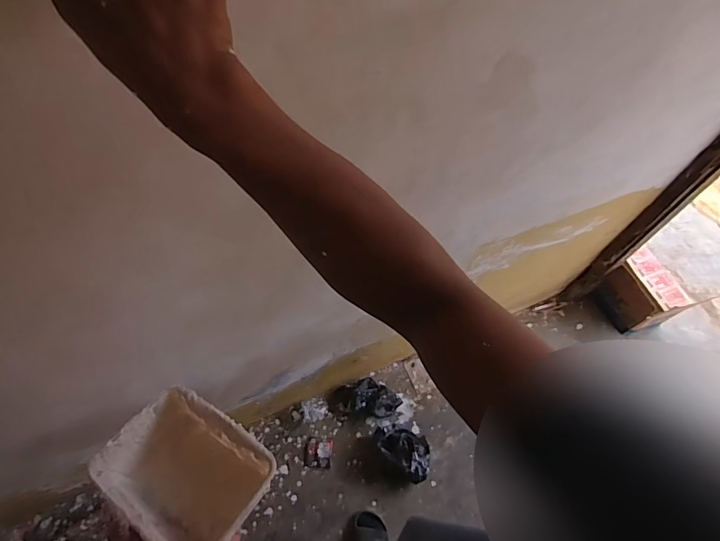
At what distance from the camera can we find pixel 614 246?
1342 millimetres

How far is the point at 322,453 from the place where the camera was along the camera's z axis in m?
1.352

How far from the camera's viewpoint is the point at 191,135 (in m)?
0.251

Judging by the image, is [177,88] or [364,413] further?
[364,413]

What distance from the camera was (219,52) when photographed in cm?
24.0

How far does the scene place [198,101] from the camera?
0.787 ft

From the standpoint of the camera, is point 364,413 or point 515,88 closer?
point 515,88

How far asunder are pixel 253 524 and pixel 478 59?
1.343 metres

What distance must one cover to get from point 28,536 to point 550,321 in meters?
1.820

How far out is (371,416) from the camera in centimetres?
139.0

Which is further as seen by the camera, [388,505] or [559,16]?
[388,505]

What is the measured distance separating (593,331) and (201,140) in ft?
5.674

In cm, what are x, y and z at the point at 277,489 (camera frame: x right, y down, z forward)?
(-26.0, 68.8, 129.0)

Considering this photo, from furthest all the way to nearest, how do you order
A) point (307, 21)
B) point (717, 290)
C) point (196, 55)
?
point (717, 290) → point (307, 21) → point (196, 55)

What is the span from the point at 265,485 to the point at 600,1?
2.260 feet

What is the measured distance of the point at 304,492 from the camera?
129.4 centimetres

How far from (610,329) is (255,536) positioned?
1.454m

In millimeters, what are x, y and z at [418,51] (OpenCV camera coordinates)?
(65, -242, 454)

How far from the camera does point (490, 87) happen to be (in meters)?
0.557

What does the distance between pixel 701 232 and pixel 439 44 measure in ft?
6.917

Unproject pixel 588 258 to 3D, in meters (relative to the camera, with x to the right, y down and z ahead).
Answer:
(0.759, -0.040, 1.362)

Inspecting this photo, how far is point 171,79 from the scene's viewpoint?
23.1 centimetres

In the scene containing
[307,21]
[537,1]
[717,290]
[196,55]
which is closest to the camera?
[196,55]
